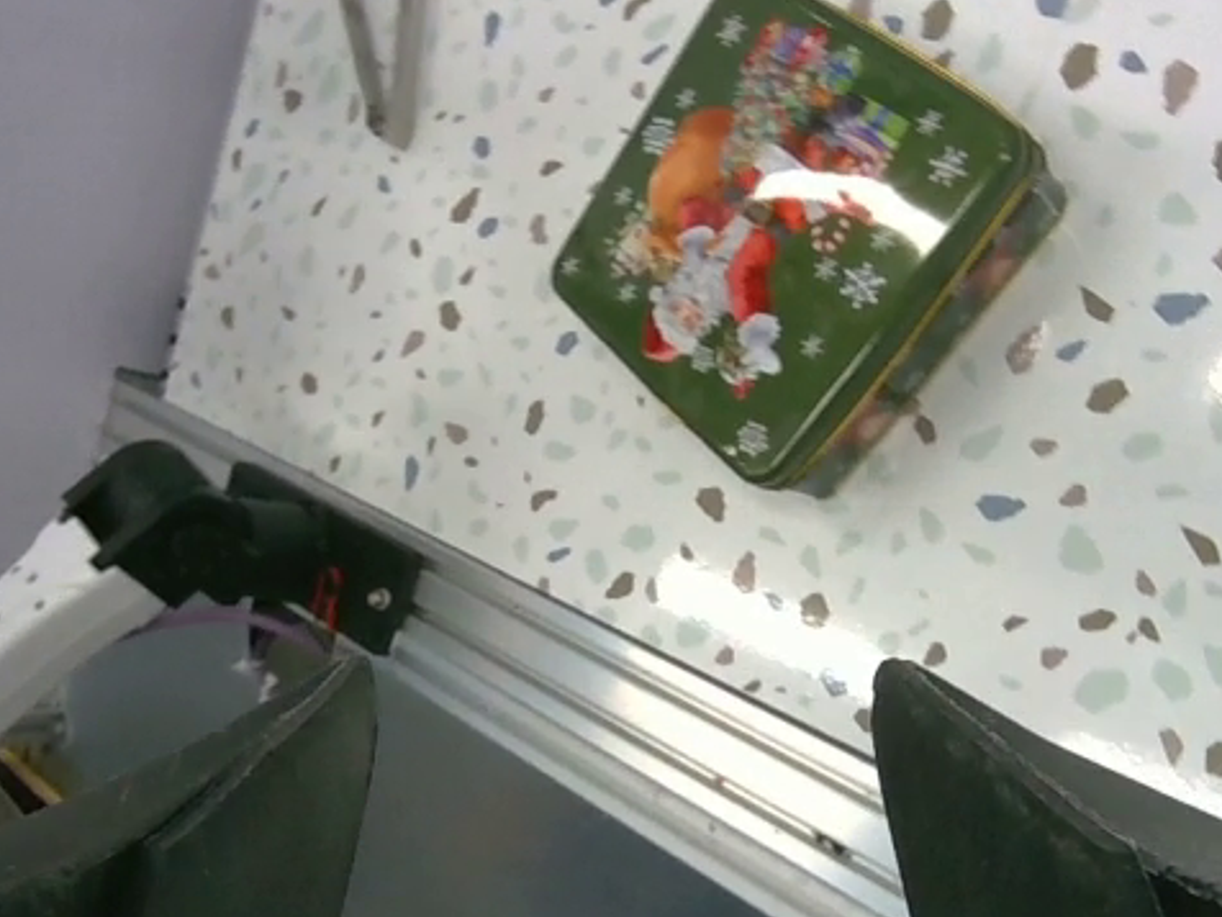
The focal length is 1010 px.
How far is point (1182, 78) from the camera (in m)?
0.394
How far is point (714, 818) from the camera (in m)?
0.496
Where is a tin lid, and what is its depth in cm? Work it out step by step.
Pixel: (807, 181)
Endpoints: (653, 388), (901, 48)
Apparent size = sqrt((901 - 653)^2 + (388 - 48)^2) = 421 px
True size ≈ 16.7 cm
Distance = focal length * true size / apparent size = 1010 * 16.7 / 421 = 40.1 cm
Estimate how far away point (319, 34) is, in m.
0.704
